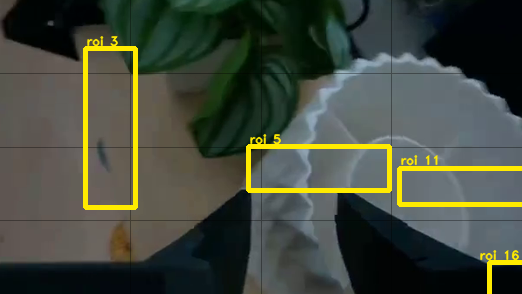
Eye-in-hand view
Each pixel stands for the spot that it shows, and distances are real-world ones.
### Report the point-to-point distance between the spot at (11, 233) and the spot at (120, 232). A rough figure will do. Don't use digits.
nine centimetres

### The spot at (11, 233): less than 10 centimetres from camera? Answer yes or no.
no

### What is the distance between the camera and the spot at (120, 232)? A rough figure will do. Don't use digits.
twenty-nine centimetres

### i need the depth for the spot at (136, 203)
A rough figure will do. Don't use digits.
thirty centimetres

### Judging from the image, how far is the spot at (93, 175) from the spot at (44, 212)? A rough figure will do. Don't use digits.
five centimetres

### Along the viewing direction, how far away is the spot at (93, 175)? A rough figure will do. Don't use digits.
thirty centimetres

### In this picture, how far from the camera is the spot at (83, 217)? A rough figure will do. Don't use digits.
twenty-nine centimetres

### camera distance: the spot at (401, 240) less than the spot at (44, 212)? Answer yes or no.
yes

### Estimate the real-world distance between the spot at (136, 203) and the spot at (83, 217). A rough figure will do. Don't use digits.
five centimetres

